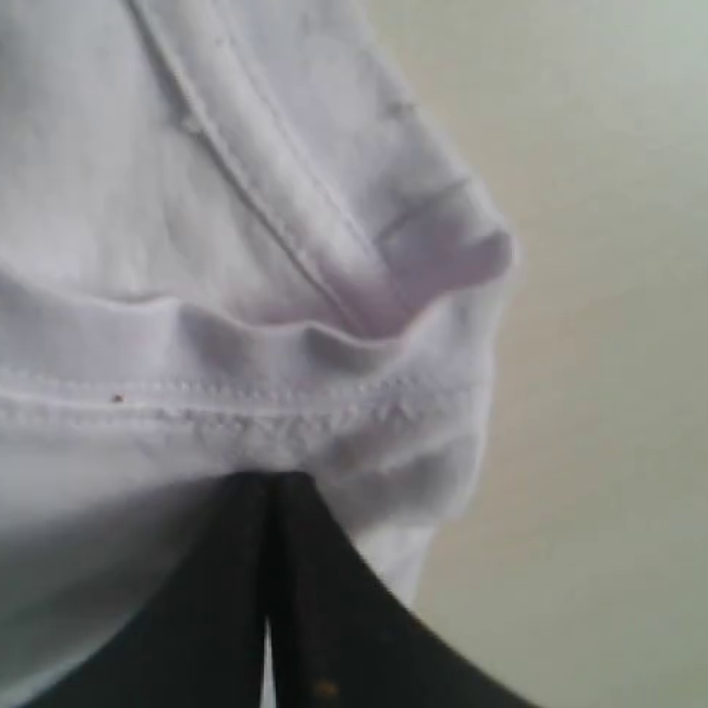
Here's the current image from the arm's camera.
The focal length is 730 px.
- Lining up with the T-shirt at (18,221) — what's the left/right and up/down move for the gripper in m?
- left 0.032 meters, then up 0.051 meters
